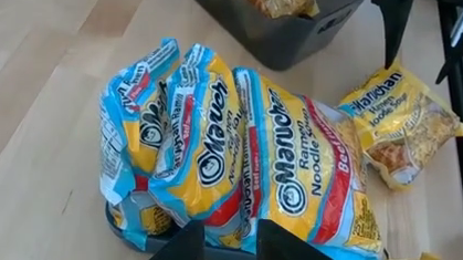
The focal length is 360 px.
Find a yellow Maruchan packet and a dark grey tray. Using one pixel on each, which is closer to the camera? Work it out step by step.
Yellow Maruchan packet: at (407, 122), depth ≈ 38.0 cm
Dark grey tray: at (232, 257), depth ≈ 27.4 cm
Depths: 27.4 < 38.0
Closer: dark grey tray
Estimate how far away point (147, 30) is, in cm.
43.0
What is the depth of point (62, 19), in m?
0.414
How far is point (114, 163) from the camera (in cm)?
21.6
